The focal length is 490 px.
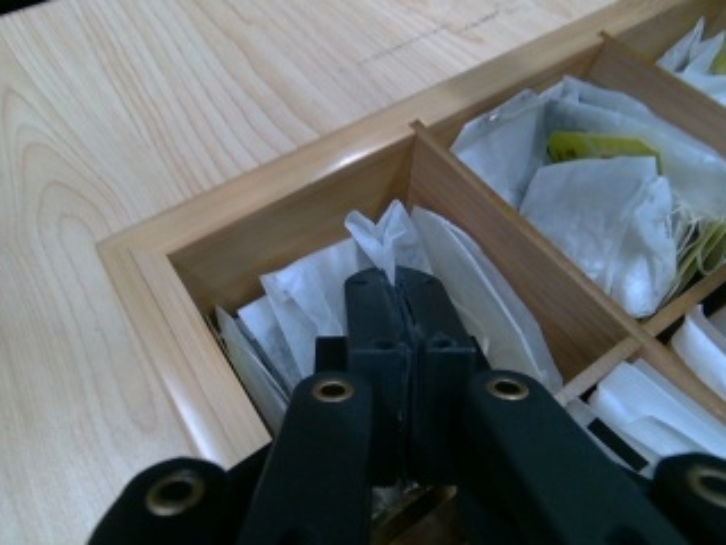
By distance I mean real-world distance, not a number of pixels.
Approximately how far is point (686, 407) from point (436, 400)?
0.150 feet

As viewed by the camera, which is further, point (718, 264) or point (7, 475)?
point (7, 475)

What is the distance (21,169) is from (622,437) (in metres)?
0.246

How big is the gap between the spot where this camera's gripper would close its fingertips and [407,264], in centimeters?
1.0

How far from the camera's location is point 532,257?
0.108 meters

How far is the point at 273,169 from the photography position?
0.376ft

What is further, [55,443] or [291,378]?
[55,443]

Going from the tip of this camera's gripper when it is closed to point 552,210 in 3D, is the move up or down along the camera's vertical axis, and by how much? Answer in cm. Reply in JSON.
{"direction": "up", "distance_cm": 2.3}

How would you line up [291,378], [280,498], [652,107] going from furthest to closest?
[652,107], [291,378], [280,498]

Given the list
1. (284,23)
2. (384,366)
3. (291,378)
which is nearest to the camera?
(384,366)

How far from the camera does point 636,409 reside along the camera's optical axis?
8.6cm

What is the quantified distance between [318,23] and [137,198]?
14.6 cm

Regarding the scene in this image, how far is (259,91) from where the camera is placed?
0.792ft

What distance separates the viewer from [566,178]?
0.439ft

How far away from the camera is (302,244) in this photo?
125 millimetres

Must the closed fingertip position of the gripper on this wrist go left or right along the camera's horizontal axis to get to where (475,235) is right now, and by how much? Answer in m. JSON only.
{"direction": "right", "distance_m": 0.022}

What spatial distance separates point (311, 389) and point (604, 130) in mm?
112

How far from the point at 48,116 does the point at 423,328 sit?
236 millimetres

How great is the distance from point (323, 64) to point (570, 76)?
14.5 cm

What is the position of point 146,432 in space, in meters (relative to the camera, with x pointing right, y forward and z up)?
(-0.069, 0.153, -0.051)

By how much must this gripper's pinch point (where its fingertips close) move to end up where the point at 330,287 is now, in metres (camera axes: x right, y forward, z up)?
(-0.013, 0.003, 0.003)

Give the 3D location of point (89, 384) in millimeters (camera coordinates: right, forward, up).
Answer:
(-92, 162, -38)

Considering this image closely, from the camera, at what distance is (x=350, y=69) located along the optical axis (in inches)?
9.88

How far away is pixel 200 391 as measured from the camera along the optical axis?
8.8cm

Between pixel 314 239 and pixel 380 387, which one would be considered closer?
pixel 380 387

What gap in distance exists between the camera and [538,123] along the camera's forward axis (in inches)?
5.64

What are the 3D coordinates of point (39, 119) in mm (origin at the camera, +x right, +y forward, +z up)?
(-156, 231, 74)
